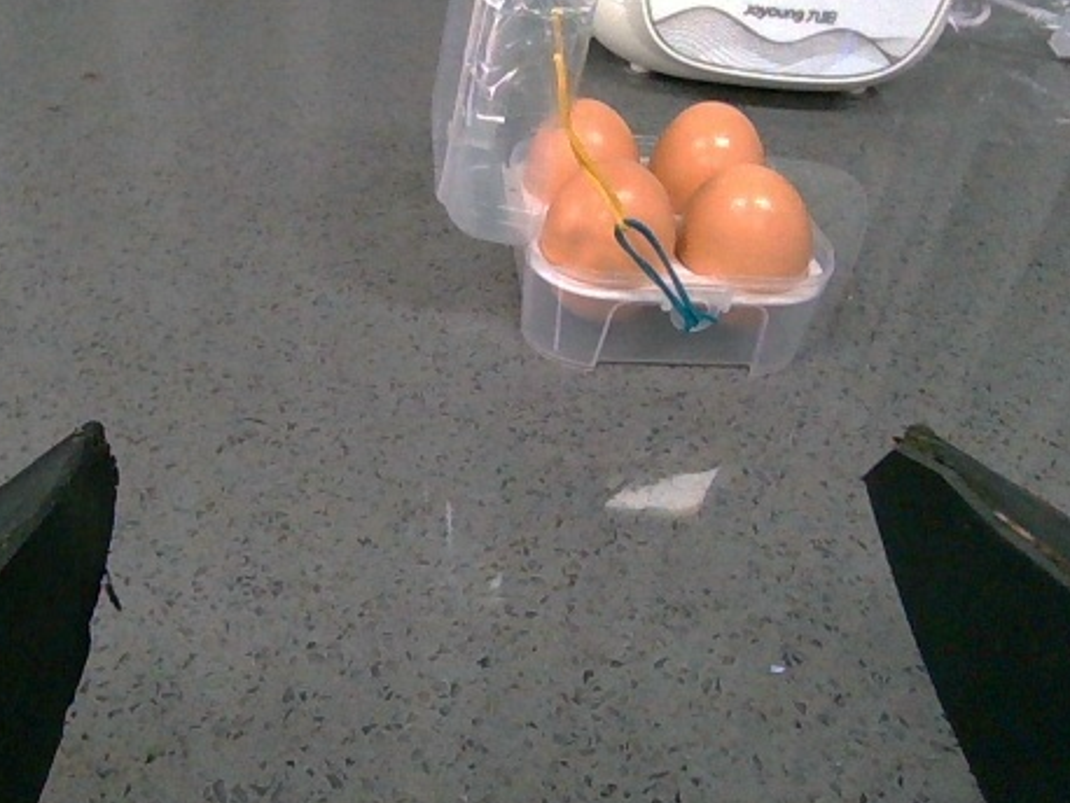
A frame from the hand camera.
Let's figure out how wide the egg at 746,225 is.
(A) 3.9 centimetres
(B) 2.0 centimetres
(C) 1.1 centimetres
A
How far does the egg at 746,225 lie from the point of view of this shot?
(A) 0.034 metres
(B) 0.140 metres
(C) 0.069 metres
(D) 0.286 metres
D
